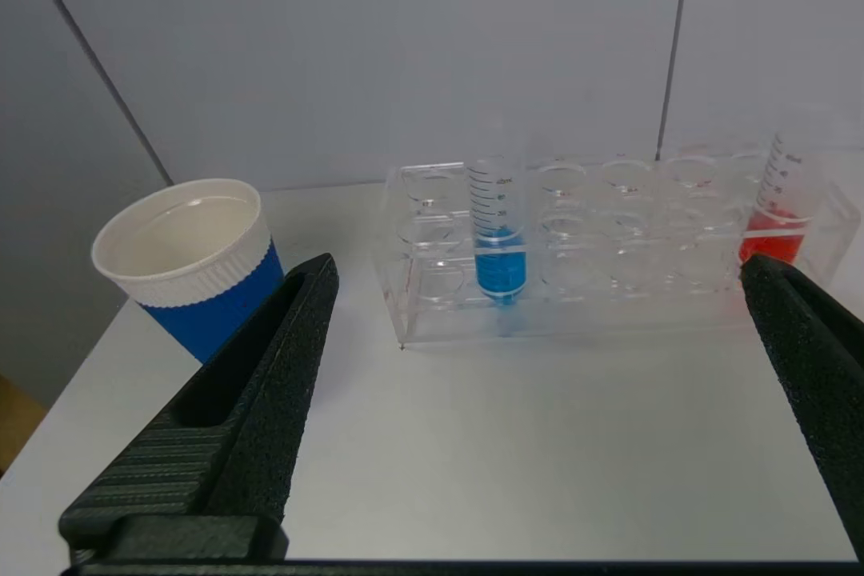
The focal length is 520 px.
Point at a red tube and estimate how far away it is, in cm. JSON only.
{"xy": [778, 208], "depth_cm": 25.6}
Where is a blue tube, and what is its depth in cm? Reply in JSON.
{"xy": [498, 240], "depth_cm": 26.2}
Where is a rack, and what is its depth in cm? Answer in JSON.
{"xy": [599, 265], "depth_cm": 32.5}
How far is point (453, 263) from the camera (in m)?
0.335
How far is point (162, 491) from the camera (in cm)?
6.4
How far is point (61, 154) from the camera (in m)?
0.451
